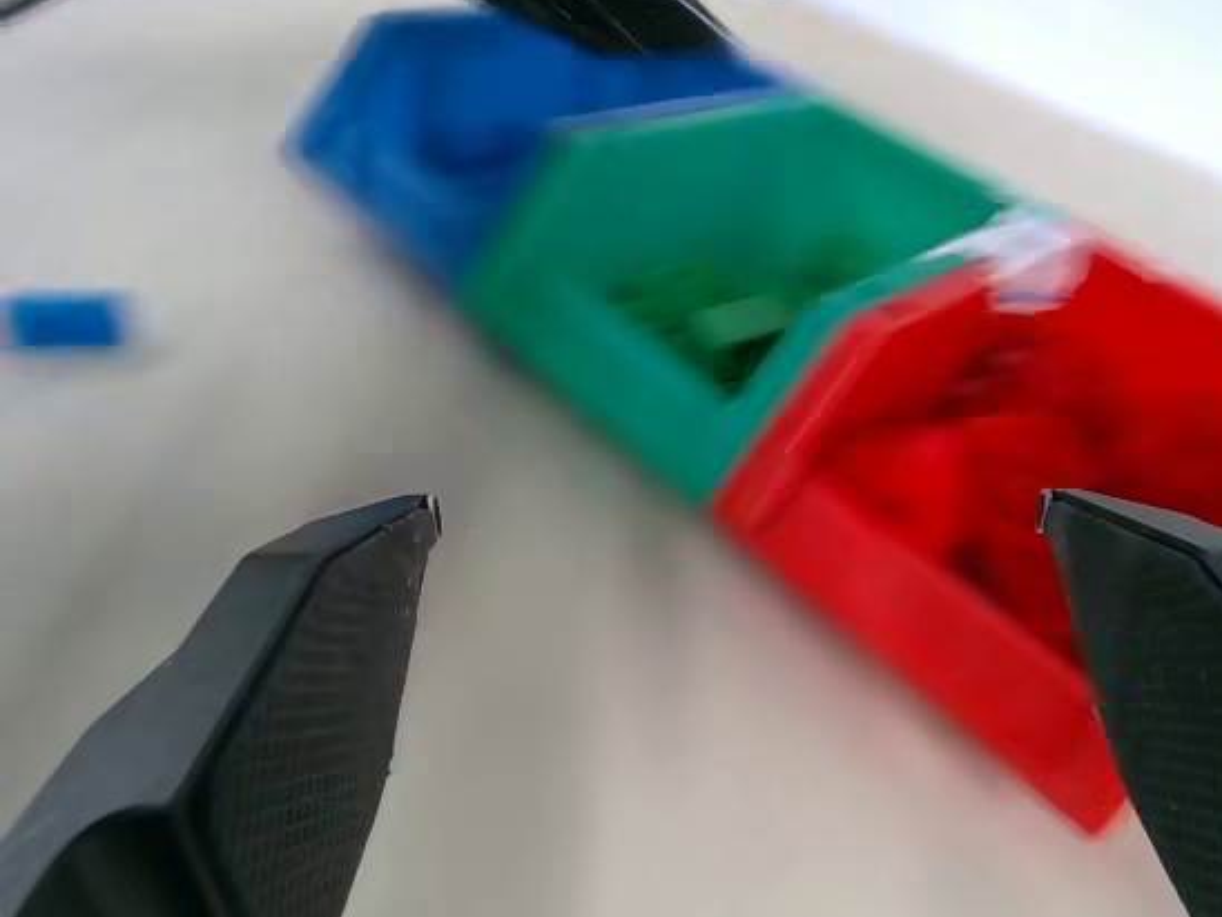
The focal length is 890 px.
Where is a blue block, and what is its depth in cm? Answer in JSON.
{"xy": [70, 320], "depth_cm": 26.9}
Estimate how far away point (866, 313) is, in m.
0.24
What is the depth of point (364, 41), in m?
0.34
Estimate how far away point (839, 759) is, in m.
0.22
